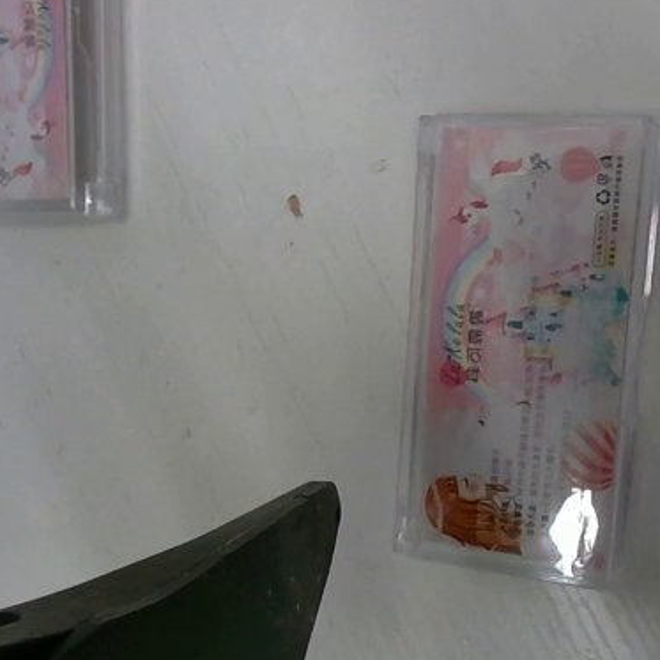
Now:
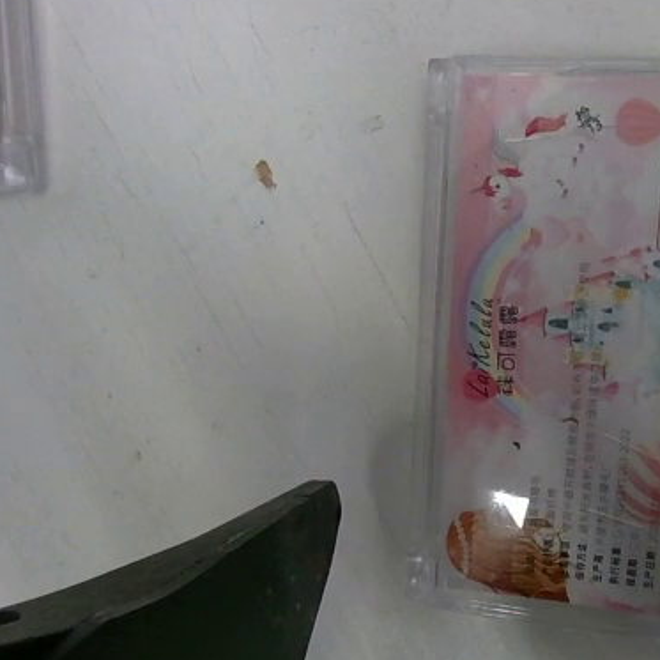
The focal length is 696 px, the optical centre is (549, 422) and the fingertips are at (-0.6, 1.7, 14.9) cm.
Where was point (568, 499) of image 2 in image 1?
[521, 468]
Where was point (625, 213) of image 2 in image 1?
[567, 236]
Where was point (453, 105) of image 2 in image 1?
[437, 152]
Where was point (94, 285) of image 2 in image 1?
[160, 294]
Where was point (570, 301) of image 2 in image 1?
[524, 307]
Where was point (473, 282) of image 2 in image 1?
[449, 291]
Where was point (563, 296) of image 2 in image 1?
[519, 302]
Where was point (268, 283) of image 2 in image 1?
[294, 293]
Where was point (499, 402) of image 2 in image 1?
[468, 388]
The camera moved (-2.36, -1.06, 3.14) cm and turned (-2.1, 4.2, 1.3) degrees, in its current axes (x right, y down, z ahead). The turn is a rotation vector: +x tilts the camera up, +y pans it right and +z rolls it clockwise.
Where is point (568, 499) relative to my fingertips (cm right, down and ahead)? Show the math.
Match in image 1: (521, 468)
Lens distortion: small
With the camera's turn undone = (521, 468) rotated by (2.1, -4.2, -1.3) degrees = (471, 444)
Disparity in x = 471 - 568 = -97 px
Pixels from centre = 471 - 549 = -78 px
Depth = (focal length * move right - pixels from centre * move ahead) / disparity = (696 * (-2.36) - (-78) * 3.14) / (-97) = (-1642.56 - (-244.92)) / (-97) = -1397.64 / (-97) = 14.4 cm
Right of the camera = (x - centre x) * depth / focal length = (568 - 549) * 14.4 / 696 = 0.4 cm
Down from the camera = (y - centre y) * depth / focal length = (499 - 422) * 14.4 / 696 = 1.6 cm
Offset = (right, down, depth) - fingertips = (0.4, 1.6, 14.4) - (-0.6, 1.7, 14.9) = (1.0, -0.1, -0.5) cm
Between the fingers? yes
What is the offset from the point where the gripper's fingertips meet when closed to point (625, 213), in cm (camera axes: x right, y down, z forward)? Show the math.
Match in image 1: (567, 236)
Lens distortion: small
With the camera's turn undone = (567, 236) rotated by (2.1, -4.2, -1.3) degrees = (511, 208)
Disparity in x = 511 - 625 = -114 px
Pixels from centre = 511 - 549 = -38 px
Depth = (focal length * move right - pixels from centre * move ahead) / disparity = (696 * (-2.36) - (-38) * 3.14) / (-114) = (-1642.56 - (-119.32)) / (-114) = -1523.24 / (-114) = 13.4 cm
Right of the camera = (x - centre x) * depth / focal length = (625 - 549) * 13.4 / 696 = 1.5 cm
Down from the camera = (y - centre y) * depth / focal length = (213 - 422) * 13.4 / 696 = -4.0 cm
Offset = (right, down, depth) - fingertips = (1.5, -4.0, 13.4) - (-0.6, 1.7, 14.9) = (2.1, -5.7, -1.5) cm
Between the fingers? no
